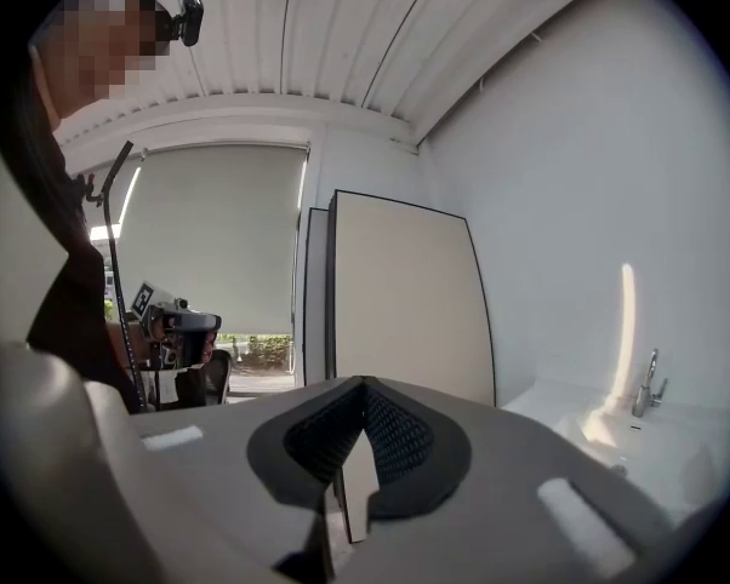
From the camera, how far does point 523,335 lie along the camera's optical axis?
2.571 ft

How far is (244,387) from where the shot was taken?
127.2cm

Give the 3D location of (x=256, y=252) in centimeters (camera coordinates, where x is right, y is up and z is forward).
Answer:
(-83.7, 30.1, 128.2)

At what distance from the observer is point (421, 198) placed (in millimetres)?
1505

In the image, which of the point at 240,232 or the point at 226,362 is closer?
the point at 226,362

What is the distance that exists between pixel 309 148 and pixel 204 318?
1.695m

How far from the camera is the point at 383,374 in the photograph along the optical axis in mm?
743

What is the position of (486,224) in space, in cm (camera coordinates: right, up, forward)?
(77.9, 42.8, 100.4)

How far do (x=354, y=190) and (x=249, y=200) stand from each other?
34.18 inches

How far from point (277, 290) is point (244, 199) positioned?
808 mm

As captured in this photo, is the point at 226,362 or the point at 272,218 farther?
the point at 272,218

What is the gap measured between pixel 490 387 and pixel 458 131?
1.889m

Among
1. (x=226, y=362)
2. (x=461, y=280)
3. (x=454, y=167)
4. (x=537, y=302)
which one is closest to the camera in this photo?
(x=226, y=362)

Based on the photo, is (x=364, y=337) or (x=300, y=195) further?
(x=300, y=195)

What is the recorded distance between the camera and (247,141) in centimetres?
121.3

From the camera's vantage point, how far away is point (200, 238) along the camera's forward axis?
112.7cm

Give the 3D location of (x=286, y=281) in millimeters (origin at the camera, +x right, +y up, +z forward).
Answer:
(-605, 78, 1359)

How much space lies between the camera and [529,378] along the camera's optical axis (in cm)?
71.8

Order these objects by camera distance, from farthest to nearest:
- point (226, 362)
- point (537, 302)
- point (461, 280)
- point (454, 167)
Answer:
point (454, 167)
point (461, 280)
point (537, 302)
point (226, 362)

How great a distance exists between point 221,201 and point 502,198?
80.03 inches

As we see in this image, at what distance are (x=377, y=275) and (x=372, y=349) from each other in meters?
0.332

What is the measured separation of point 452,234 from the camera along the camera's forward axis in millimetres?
1074

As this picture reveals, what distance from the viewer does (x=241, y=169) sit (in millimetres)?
1232
